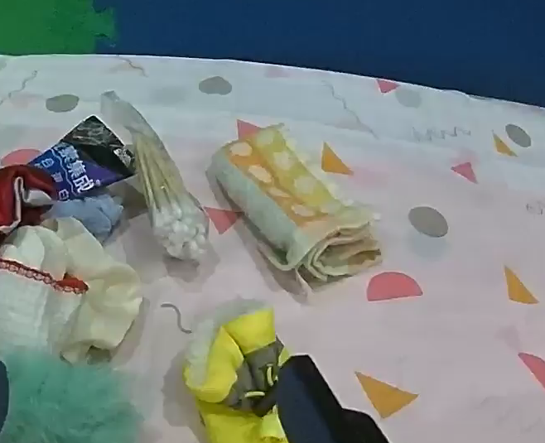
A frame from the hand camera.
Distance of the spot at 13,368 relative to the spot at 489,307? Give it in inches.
around 10.9 in
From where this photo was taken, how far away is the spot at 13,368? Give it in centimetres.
around 16.7 cm
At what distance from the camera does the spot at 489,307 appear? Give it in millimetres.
around 307 mm
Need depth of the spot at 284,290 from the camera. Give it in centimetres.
around 29.7 cm
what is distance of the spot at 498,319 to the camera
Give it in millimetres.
around 301 mm
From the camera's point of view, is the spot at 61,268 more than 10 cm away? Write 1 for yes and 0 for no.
1
